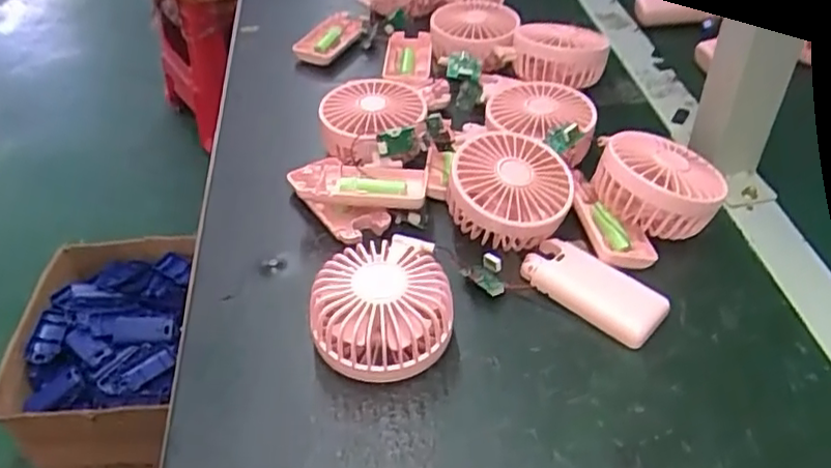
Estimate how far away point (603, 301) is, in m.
0.435
